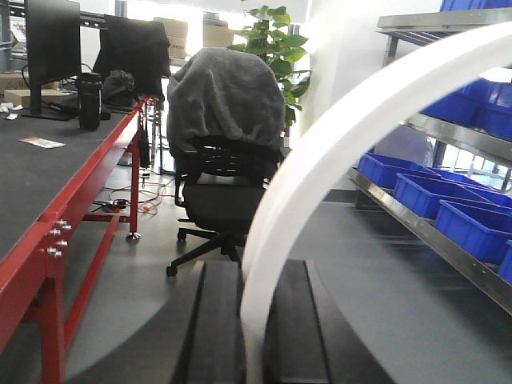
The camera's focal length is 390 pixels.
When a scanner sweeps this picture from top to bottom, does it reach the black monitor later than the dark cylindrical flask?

No

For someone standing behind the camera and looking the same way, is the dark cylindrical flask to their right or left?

Left

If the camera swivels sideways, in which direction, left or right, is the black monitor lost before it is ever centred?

Right

